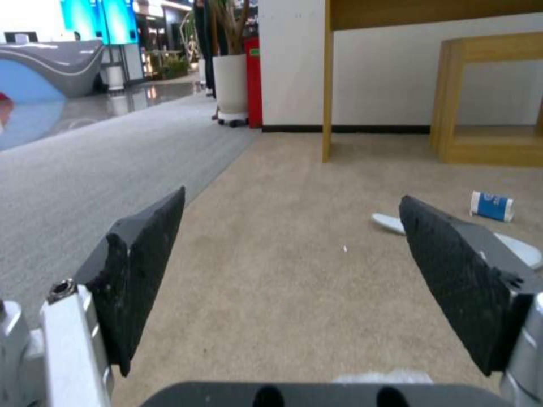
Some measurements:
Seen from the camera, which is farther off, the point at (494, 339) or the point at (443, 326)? point at (443, 326)
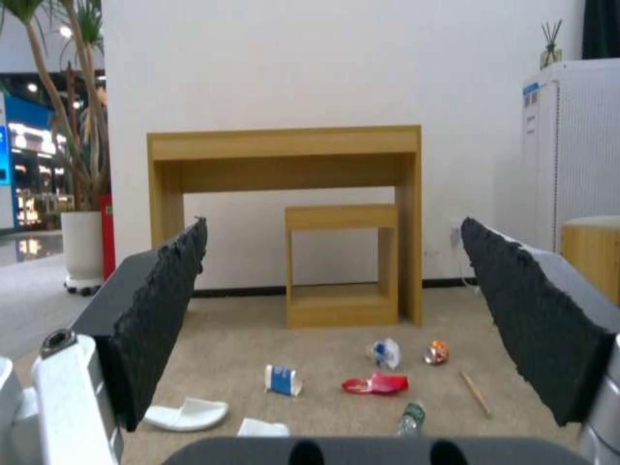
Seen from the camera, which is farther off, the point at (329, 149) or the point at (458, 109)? point at (458, 109)
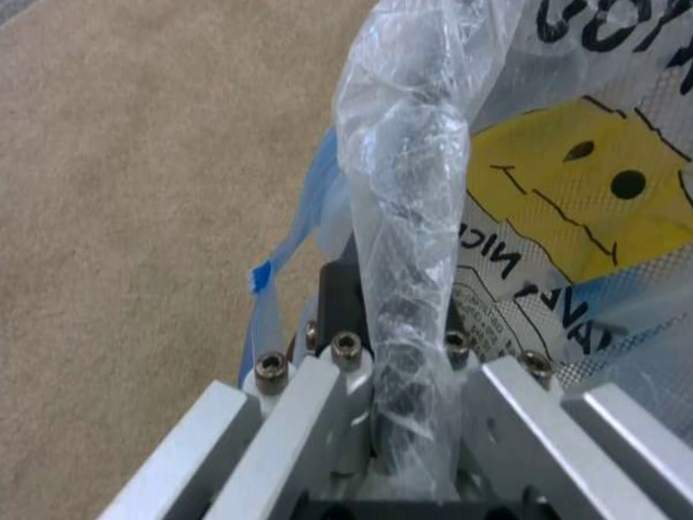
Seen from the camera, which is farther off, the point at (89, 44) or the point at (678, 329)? point at (89, 44)
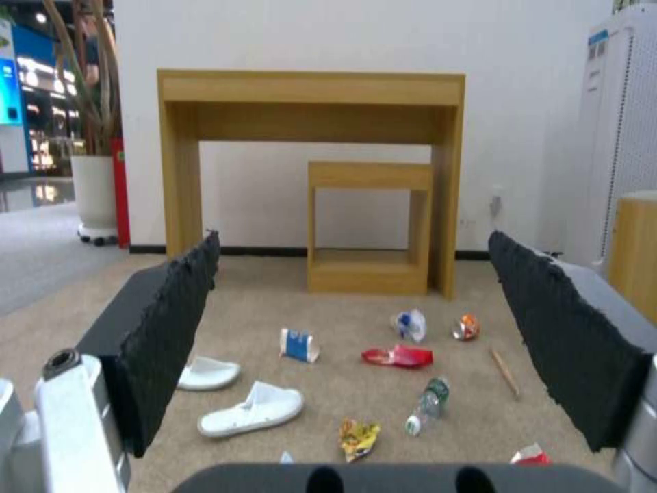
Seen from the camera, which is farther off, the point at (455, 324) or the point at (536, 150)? point at (536, 150)
